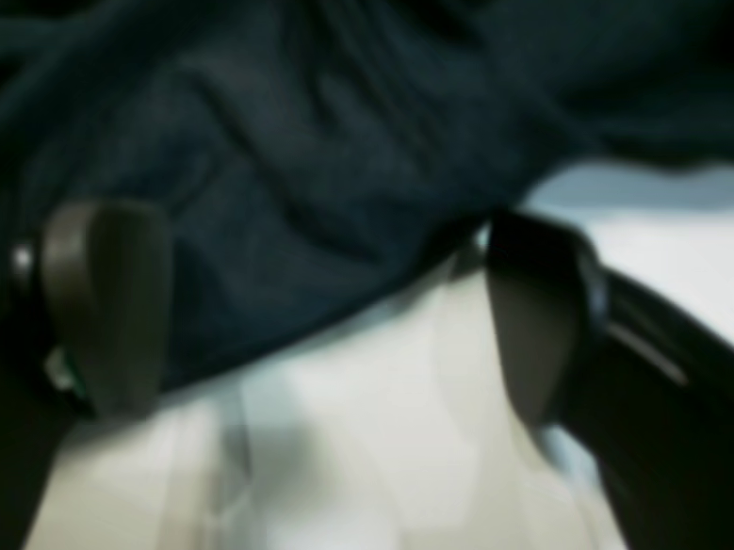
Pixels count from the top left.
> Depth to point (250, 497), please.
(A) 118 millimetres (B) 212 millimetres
A
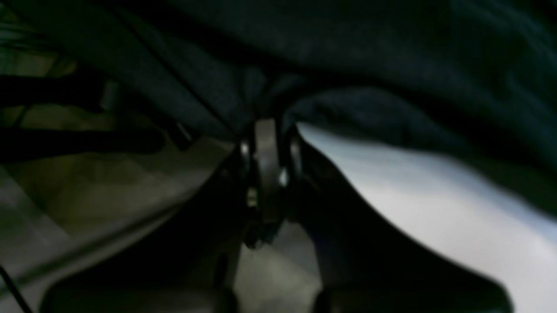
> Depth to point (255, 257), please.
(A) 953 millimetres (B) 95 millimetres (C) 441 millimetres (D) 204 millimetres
A
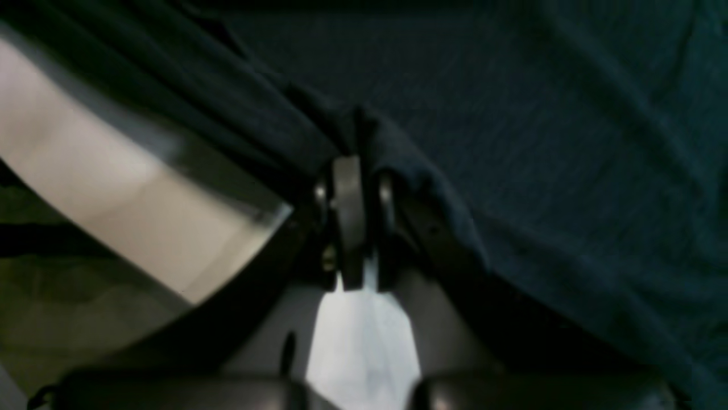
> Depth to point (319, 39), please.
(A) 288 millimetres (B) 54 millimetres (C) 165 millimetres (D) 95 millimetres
C
